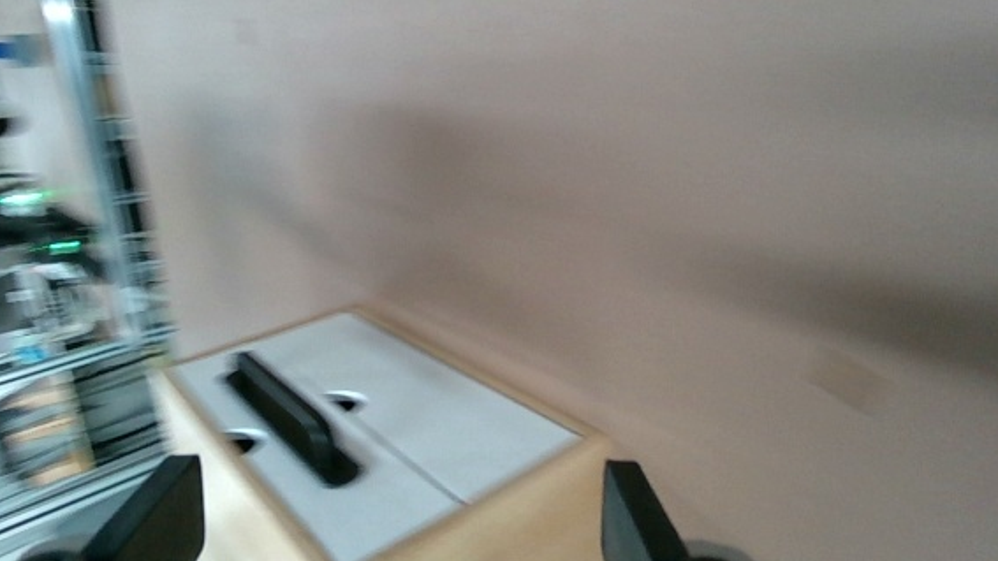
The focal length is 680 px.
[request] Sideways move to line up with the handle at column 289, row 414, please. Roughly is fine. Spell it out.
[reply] left ten centimetres
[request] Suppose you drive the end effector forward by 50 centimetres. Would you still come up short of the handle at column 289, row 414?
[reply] no
